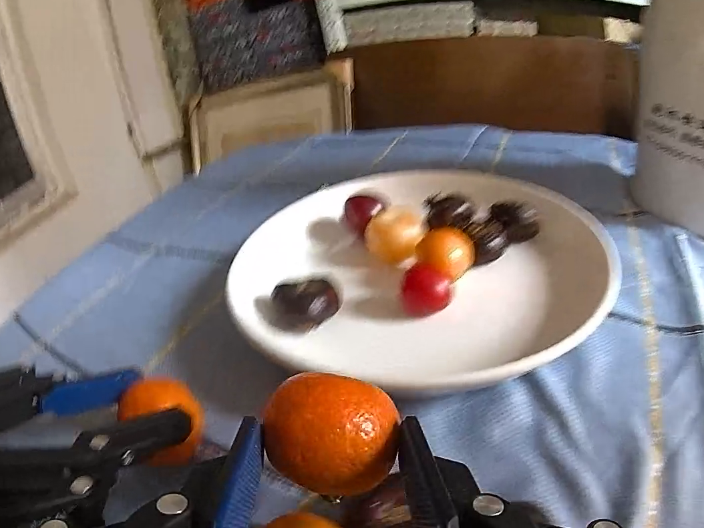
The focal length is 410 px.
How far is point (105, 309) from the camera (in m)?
0.35
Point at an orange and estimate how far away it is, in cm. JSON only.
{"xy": [327, 427], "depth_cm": 11.1}
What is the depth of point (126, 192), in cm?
128.7
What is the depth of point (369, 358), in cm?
22.8
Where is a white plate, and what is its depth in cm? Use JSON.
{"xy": [516, 312], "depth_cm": 23.2}
